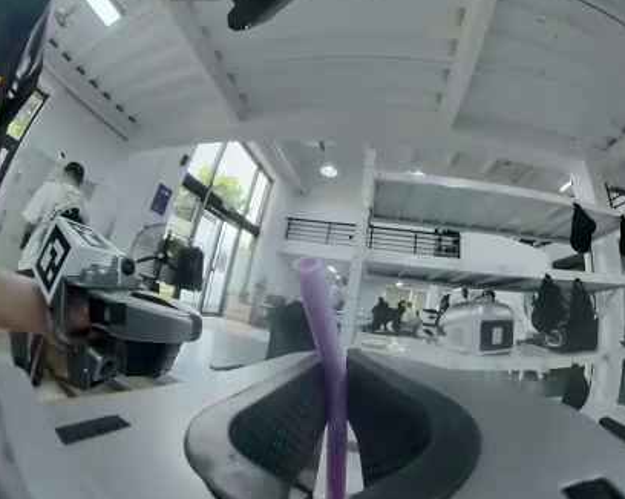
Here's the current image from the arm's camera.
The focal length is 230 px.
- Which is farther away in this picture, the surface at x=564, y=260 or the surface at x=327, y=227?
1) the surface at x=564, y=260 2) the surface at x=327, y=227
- 2)
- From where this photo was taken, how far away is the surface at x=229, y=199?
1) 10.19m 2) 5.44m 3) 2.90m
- 2)
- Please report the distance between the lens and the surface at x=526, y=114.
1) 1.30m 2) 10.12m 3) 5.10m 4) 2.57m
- 1)
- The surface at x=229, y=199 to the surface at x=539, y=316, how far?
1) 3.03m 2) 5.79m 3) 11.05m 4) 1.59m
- 2)
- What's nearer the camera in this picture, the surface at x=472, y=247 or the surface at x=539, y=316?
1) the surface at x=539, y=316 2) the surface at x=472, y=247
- 1)
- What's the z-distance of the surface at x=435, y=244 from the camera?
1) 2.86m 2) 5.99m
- 2)
